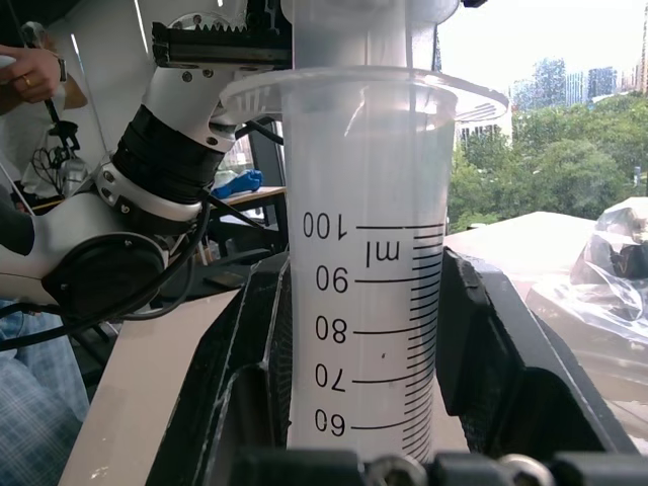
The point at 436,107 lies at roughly 0.072 m from the camera.
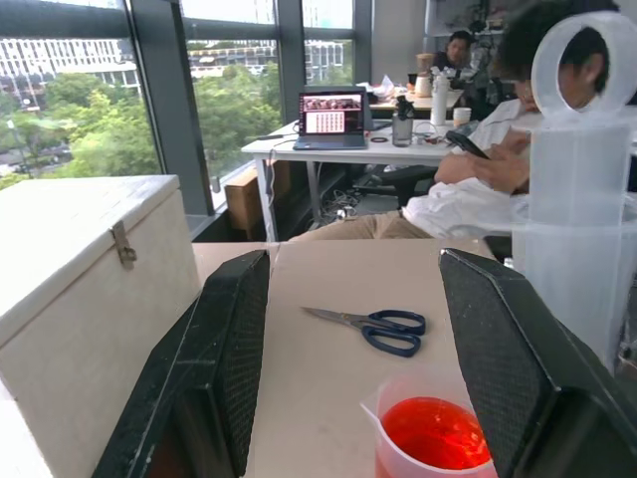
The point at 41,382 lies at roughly 0.263 m from the camera.
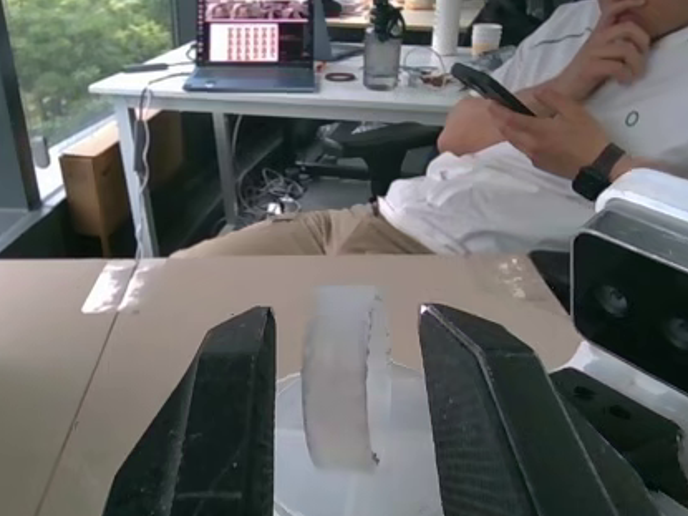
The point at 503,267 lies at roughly 0.658 m from the camera.
